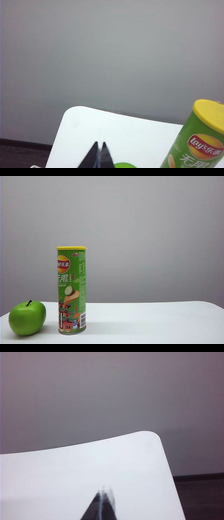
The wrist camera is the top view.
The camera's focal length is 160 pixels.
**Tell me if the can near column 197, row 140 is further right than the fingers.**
yes

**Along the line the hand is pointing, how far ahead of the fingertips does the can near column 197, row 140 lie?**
Roughly 9.4 cm.

